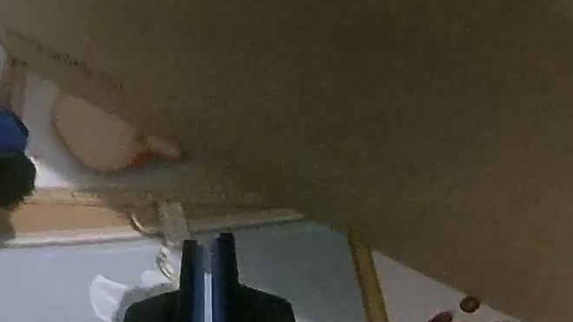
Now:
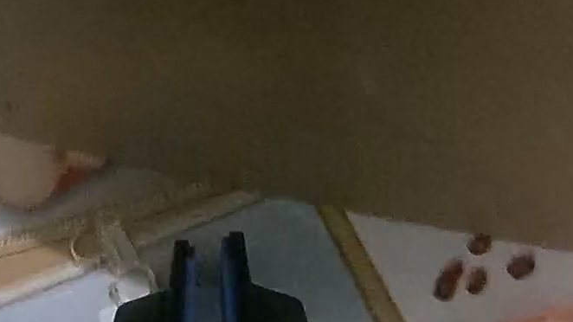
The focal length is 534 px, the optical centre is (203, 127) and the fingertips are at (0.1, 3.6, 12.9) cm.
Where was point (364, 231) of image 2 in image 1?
[381, 268]
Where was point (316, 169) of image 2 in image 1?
[355, 210]
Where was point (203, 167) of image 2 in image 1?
[263, 182]
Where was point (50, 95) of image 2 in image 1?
[147, 86]
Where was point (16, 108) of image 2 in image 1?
[120, 85]
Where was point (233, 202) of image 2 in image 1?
[281, 216]
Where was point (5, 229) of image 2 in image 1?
[74, 183]
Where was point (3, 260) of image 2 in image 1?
[67, 208]
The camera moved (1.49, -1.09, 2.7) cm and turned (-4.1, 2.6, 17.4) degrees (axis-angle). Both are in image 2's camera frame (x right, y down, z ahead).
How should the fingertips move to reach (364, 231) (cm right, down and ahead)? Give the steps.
Match in image 1: (381, 268)
Lens distortion: significant, but it mostly cancels in the depth
Corrected for the turn = (381, 268) rotated by (4.1, -2.6, -17.4) degrees = (380, 173)
Shift in y = 173 - 231 = -58 px
Pixels from centre = 173 - 127 = 46 px
Depth = (focal length * move down - pixels from centre * move ahead) / shift = (534 * (-1.09) - 46 * 2.7) / (-58) = (-582.06 - 124.2) / (-58) = -706.26 / (-58) = 12.2 cm
Right of the camera: about 3.9 cm
Down from the camera: about 2.5 cm
Offset = (right, down, depth) - fingertips = (3.9, 2.5, 12.2) - (0.1, 3.6, 12.9) = (3.8, -1.1, -0.7) cm
If I closed now, would that point be between the fingertips? maybe
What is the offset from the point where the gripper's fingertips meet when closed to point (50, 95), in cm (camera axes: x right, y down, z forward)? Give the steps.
Match in image 1: (147, 86)
Lens distortion: too large to triangulate
Estimated depth: about 13.1 cm
Right of the camera = (x - centre x) * depth / focal length = (50 - 203) * 13.1 / 534 = -3.8 cm
Down from the camera = (y - centre y) * depth / focal length = (95 - 127) * 13.1 / 534 = -0.8 cm
Offset = (right, down, depth) - fingertips = (-3.8, -0.8, 13.1) - (0.1, 3.6, 12.9) = (-3.9, -4.4, 0.2) cm
If I closed now, would that point be between the fingertips? no
